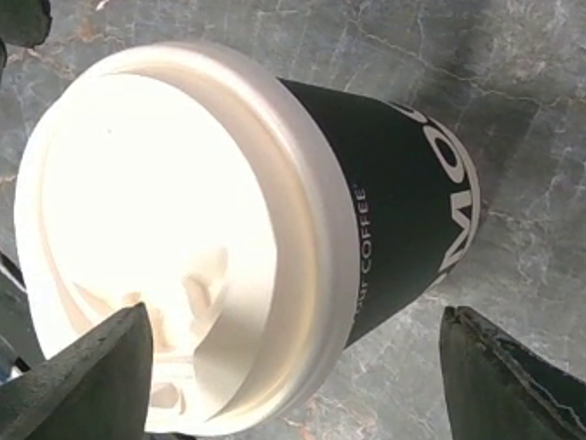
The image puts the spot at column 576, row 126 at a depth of 222 millimeters.
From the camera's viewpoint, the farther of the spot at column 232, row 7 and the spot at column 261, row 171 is the spot at column 232, row 7.
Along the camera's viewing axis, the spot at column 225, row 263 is 148 millimeters out.
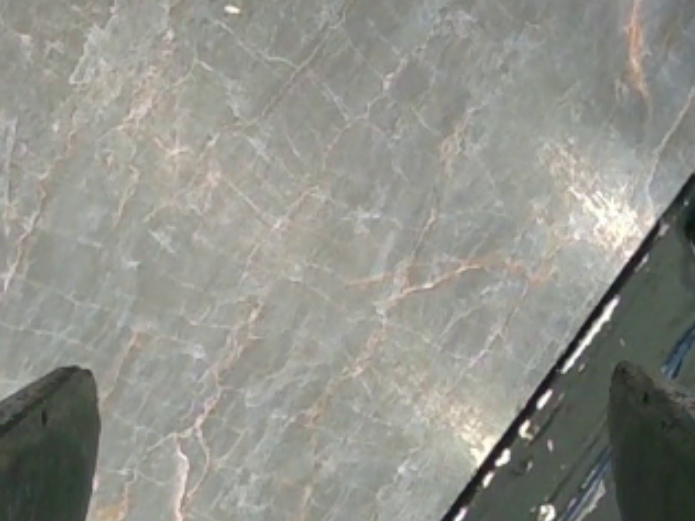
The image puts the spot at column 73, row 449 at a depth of 135 millimeters.
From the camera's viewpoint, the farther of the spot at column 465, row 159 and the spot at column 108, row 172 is the spot at column 465, row 159.
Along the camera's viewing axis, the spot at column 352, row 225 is 368 millimeters out.
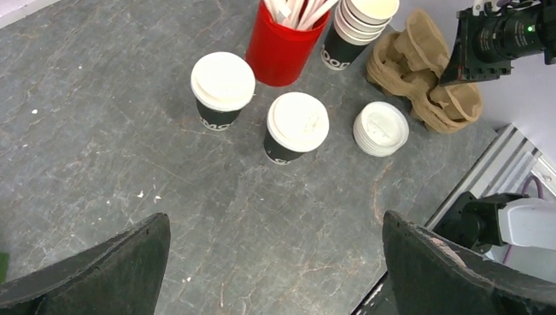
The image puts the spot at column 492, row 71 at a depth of 522 millimeters.
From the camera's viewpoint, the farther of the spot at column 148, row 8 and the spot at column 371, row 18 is the spot at column 148, row 8.
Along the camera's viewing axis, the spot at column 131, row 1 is 660 millimeters out.
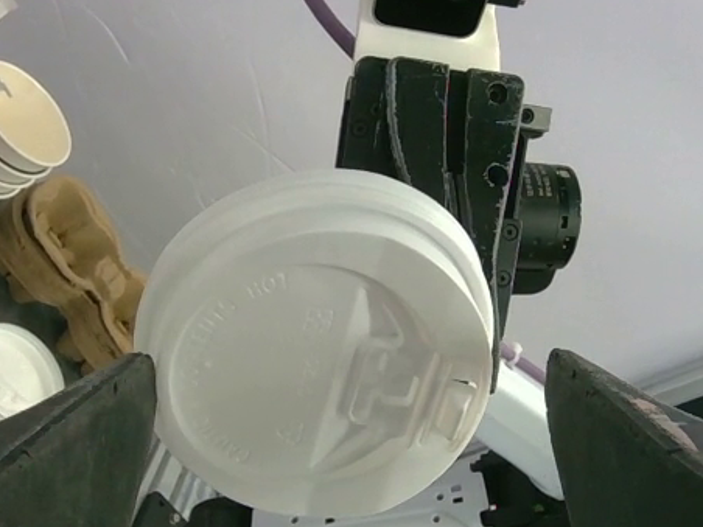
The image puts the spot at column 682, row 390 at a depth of 801 millimeters.
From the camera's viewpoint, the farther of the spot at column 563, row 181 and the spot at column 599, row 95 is the spot at column 599, row 95.
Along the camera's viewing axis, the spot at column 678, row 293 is 765 millimeters out.
